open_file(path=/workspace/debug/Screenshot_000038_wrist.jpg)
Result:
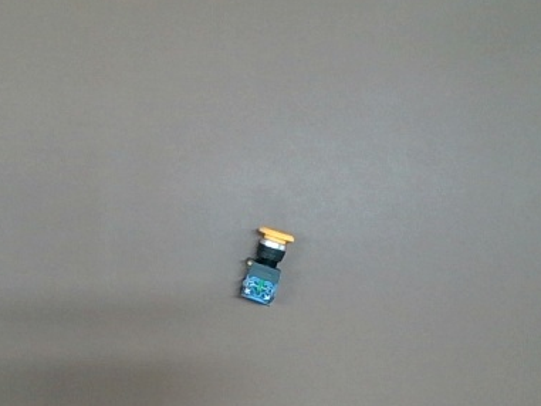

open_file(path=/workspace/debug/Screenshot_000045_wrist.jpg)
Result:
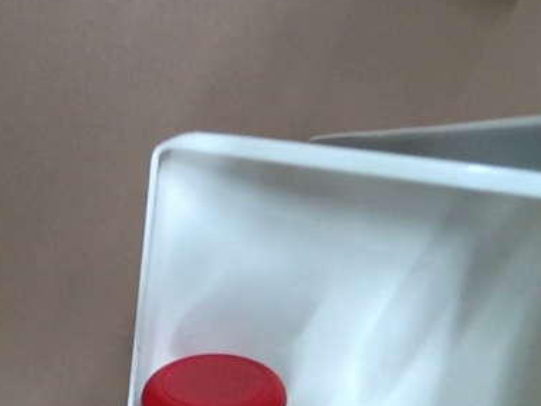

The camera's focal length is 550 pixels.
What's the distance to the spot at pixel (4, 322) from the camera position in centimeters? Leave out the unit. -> 29.3
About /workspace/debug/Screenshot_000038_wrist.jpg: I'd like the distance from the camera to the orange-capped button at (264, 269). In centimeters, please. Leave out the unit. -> 57.2
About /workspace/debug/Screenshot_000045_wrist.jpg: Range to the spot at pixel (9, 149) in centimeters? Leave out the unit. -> 28.2
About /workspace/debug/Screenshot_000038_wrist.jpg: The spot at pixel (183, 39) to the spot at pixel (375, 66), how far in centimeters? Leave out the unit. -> 20.9
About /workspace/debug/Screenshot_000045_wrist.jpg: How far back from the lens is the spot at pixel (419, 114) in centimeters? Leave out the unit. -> 32.5
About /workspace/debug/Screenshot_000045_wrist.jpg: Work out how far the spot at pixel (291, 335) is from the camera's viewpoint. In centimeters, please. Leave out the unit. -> 16.3
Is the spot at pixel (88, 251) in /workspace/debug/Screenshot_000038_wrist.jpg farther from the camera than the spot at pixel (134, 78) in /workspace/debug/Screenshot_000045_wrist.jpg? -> yes
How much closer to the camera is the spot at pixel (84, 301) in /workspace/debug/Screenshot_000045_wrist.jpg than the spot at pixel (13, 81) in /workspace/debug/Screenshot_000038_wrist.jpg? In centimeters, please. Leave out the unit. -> 28.9
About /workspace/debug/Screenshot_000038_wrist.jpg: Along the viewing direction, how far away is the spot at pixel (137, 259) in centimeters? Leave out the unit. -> 59.0
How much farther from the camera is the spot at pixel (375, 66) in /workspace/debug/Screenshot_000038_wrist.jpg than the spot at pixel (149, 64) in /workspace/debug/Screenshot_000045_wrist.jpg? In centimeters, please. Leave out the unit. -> 33.0
